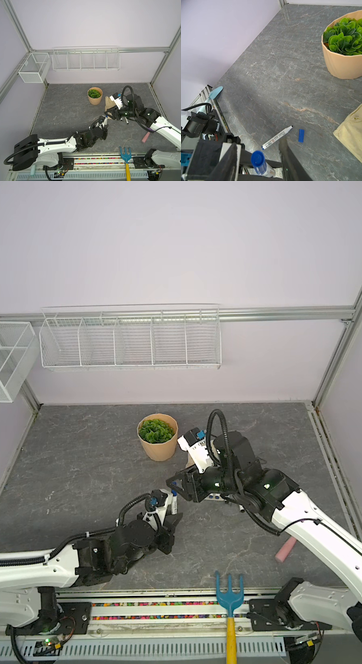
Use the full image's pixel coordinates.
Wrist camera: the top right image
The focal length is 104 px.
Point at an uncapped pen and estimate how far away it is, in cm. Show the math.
Pixel: (277, 137)
Edges: (262, 148), (292, 126)
Size in pixels = √((292 − 262)² + (148 − 126)²) = 37 px
Actual size ≈ 12.2 cm
Depth = focal length × actual size / size in pixels = 104 × 12.2 / 37 = 34.3 cm
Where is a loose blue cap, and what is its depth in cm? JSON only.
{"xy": [301, 135], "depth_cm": 30.6}
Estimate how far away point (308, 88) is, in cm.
36.5
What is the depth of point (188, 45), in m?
0.540
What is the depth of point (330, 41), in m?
0.263
